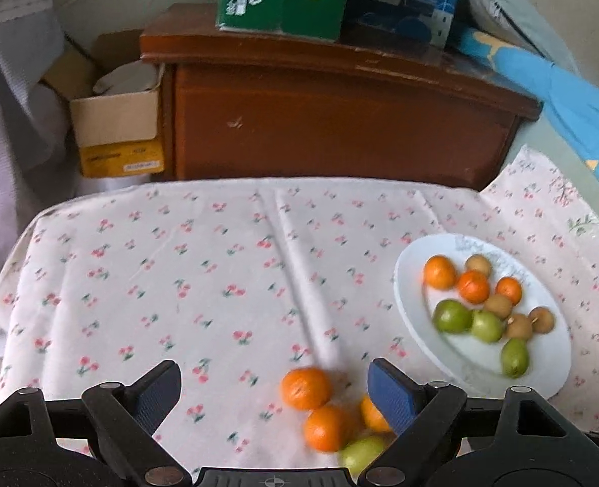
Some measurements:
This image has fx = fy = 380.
The white plate at (427,330) has a depth from the camera of 284 mm.
The brown wooden cabinet at (336,123) has a depth from the camera of 396 mm.
The spot at pixel (225,28) has a depth from the camera of 301 mm.
The cardboard box at (119,127) has a depth from the camera of 453 mm.
The green fruit at (361,452) has a depth from the camera of 195 mm.
